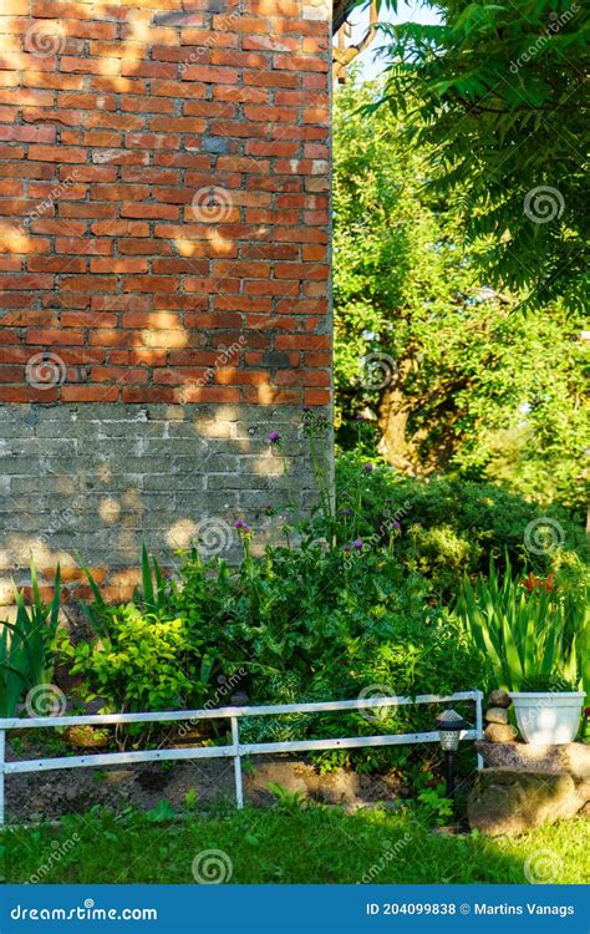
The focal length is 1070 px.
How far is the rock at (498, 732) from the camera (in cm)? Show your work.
Endpoints: (483, 734), (516, 734)
Physical span ≈ 16.5 cm
Apparent span = 516 - 483 = 33 px
Distance = focal length * physical span / apparent span = 1070 * 16.5 / 33 = 535.0 cm
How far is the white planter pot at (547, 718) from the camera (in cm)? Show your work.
Endpoints: (512, 704), (584, 704)
Physical span ≈ 36.2 cm
Apparent span = 584 - 512 = 72 px
Distance = focal length * physical span / apparent span = 1070 * 36.2 / 72 = 538.0 cm
